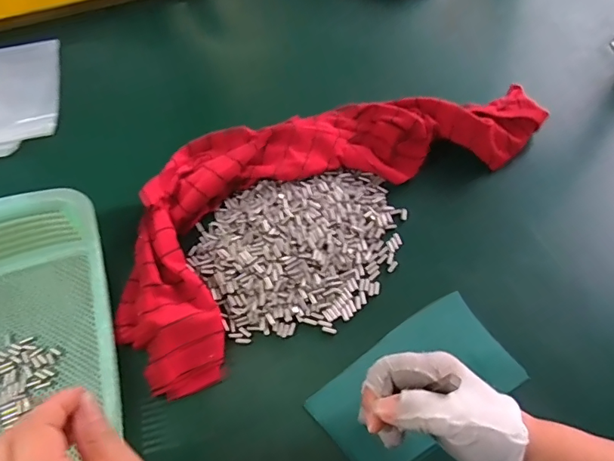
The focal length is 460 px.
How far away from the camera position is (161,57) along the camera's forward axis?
2.277ft

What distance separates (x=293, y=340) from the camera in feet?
1.473

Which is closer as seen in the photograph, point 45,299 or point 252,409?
point 252,409

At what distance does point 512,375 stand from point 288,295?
0.219 metres

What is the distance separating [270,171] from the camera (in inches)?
19.79

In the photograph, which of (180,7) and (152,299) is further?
(180,7)

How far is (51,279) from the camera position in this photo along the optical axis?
490 mm

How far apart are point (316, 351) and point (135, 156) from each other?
418mm

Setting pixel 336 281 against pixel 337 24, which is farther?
pixel 337 24

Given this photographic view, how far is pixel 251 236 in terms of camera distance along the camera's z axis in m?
0.484

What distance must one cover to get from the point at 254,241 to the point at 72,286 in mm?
196

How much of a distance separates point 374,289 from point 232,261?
0.485 feet

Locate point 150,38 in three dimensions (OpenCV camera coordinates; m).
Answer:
(-0.228, -0.280, 0.679)

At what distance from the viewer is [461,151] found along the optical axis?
0.531 m

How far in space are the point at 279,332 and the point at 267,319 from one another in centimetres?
1.8

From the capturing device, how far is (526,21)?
706 mm

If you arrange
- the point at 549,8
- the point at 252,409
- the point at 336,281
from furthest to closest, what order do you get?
1. the point at 549,8
2. the point at 336,281
3. the point at 252,409

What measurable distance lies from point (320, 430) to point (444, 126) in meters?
0.345

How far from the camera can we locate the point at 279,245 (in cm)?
47.5

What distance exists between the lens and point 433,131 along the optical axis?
51.6 centimetres

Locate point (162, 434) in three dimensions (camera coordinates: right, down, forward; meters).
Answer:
(-0.128, 0.181, 0.411)

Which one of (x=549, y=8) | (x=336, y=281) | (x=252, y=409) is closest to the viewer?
(x=252, y=409)

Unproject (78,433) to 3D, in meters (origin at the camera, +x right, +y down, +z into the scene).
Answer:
(-0.140, 0.124, 0.283)
